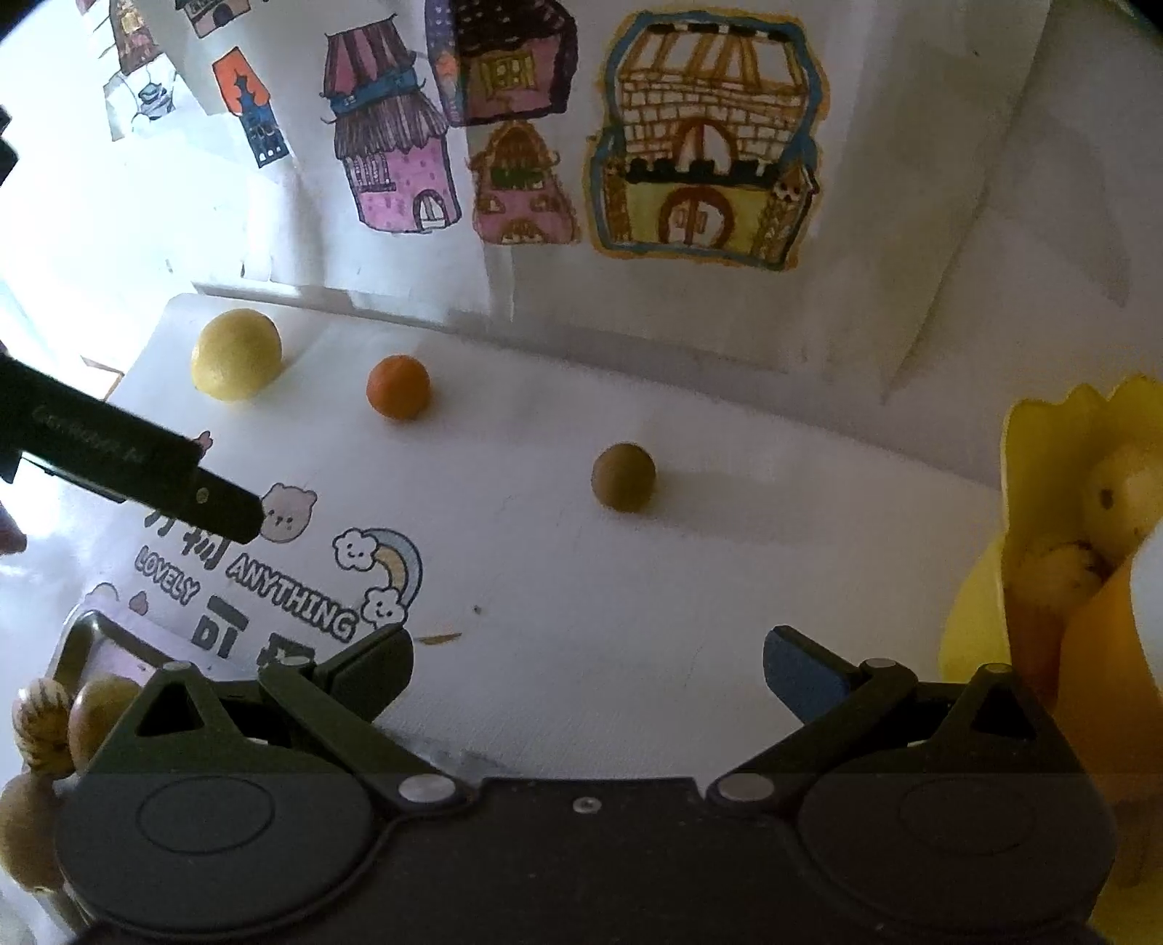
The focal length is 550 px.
1. Which is nearest the camera out of the yellowish fruit at (x=236, y=359) and the sticker at (x=704, y=162)? Use a full sentence.
For the yellowish fruit at (x=236, y=359) versus the sticker at (x=704, y=162), closer to the camera is the sticker.
2. What's the minimum gripper opening that fits around the small brown fruit at (x=624, y=470)? Roughly is fine. Use a full sentence.
A grasp on the small brown fruit at (x=624, y=470) requires a jaw opening of about 3 centimetres.
3. How much distance separates the camera from the small brown fruit at (x=624, y=470)? Roughly is fine. Use a full sentence.
The small brown fruit at (x=624, y=470) sits 22 centimetres from the camera.
